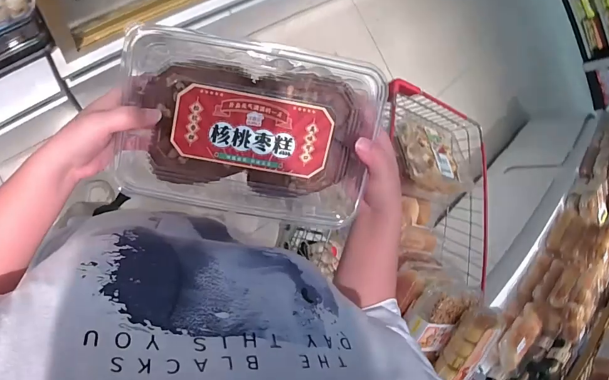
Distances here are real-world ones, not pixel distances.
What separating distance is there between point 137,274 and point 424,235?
2.777ft

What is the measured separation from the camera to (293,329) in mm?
272

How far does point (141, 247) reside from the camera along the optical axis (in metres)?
0.28

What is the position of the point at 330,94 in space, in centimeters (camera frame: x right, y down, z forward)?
(2.5, -8.6, 34.5)

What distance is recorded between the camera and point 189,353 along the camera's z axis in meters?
0.22

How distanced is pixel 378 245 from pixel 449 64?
1.71 metres

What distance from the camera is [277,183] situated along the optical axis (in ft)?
1.18

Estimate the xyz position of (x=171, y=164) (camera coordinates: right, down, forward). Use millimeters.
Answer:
(-119, -22, 332)

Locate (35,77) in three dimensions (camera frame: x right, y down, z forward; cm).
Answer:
(-45.7, -18.2, 52.1)

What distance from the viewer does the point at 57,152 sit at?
0.912ft

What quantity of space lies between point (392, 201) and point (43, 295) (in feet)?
1.05

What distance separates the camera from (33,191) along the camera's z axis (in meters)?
0.27

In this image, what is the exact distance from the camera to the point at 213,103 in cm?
31.6

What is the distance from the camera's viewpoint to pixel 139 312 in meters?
0.23

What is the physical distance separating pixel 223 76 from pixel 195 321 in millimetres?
208

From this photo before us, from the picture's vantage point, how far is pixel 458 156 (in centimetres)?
102.2
